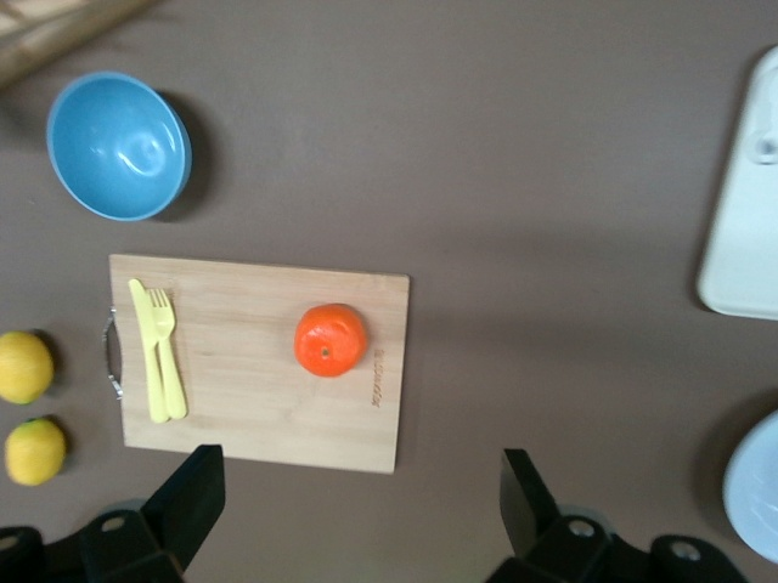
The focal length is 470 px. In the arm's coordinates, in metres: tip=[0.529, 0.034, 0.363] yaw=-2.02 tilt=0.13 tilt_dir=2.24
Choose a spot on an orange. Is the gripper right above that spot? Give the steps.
Orange: pixel (331, 337)
Spot straight below the gripper: (401, 289)
Gap right in the image ≈ -0.068 m
Gap up in the image ≈ -0.038 m
Image right, in the arm's axes = (cos(yaw), sin(yaw)) = (cos(-2.02), sin(-2.02)) = (-0.434, -0.901)
Image up, in the arm's axes = (-sin(yaw), cos(yaw)) = (0.901, -0.434)
Move = gap right * image right + gap up * image up = -0.068 * (-0.434, -0.901) + (-0.038) * (0.901, -0.434) = (-0.005, 0.078) m
Target = tip + move = (0.529, 0.034) + (-0.005, 0.078) = (0.524, 0.112) m
Length of the move = sqrt((-0.005)^2 + 0.078^2) = 0.078 m
Lined up (within 0.02 m)? 0.078 >= 0.02, so no
